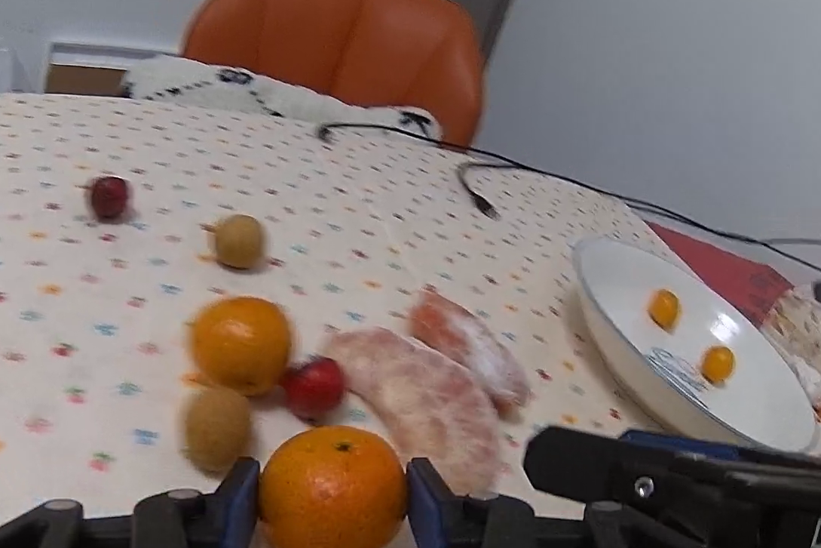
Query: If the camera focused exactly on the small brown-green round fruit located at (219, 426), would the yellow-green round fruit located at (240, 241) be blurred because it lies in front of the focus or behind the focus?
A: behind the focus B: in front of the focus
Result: A
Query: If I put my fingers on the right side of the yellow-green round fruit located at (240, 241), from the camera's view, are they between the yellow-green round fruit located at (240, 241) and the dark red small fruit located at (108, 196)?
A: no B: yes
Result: A
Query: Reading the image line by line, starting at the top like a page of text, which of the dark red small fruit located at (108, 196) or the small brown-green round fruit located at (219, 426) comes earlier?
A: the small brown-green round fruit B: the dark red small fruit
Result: B
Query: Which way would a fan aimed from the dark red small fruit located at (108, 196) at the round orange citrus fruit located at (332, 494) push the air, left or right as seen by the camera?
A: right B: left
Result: A
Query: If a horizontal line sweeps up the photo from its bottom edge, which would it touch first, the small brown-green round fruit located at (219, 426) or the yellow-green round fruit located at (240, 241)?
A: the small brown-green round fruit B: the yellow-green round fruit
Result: A
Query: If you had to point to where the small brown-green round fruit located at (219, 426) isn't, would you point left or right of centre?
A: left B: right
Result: B
